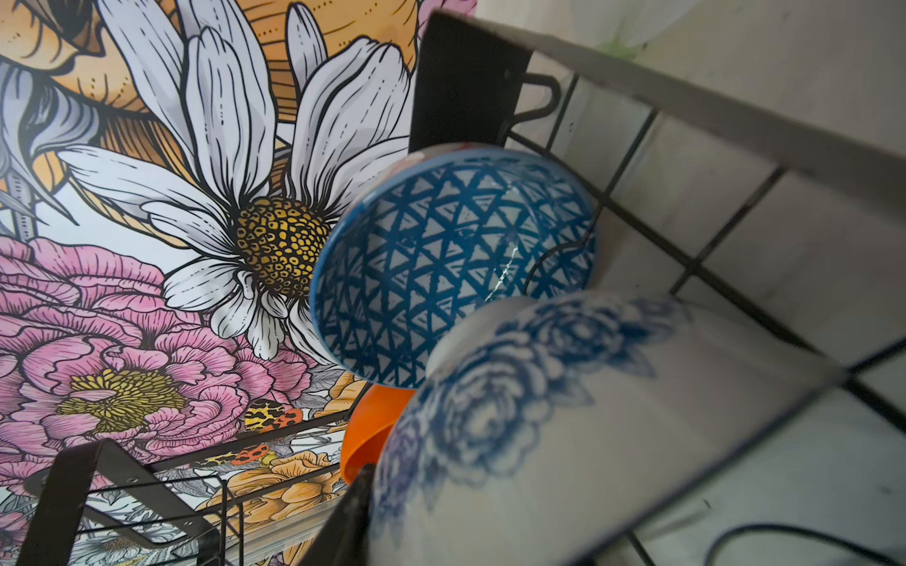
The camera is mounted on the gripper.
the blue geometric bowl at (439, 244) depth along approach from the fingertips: 3.2in
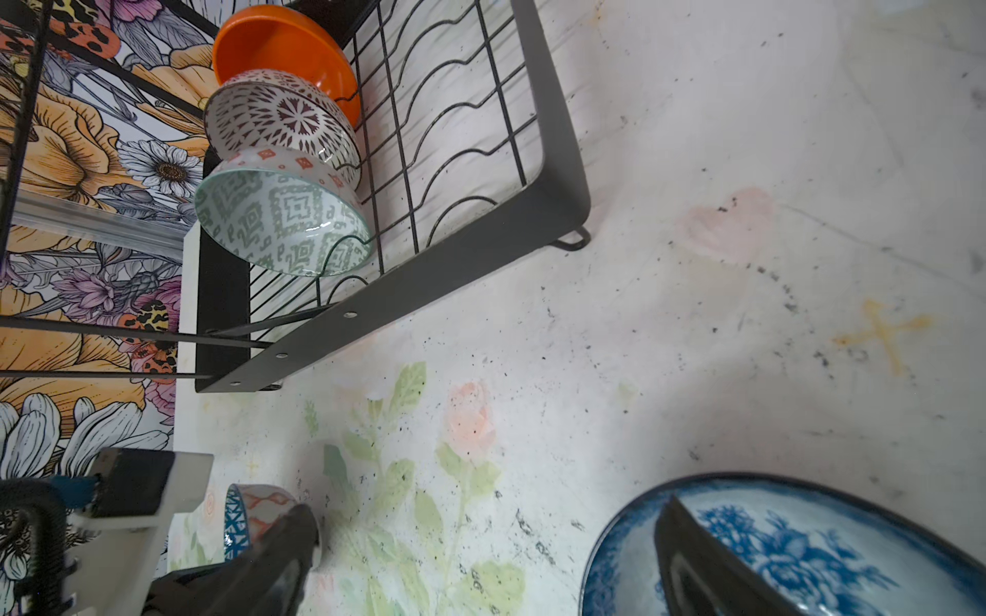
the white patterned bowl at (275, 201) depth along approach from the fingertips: 9.7in
